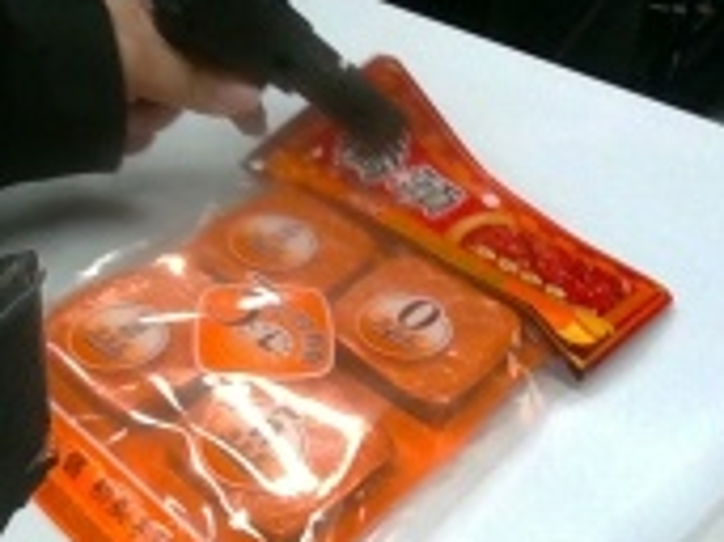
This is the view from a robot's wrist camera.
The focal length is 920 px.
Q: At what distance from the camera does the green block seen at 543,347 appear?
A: not in the image
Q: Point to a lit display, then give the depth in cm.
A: not found
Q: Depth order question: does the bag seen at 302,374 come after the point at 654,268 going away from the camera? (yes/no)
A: no
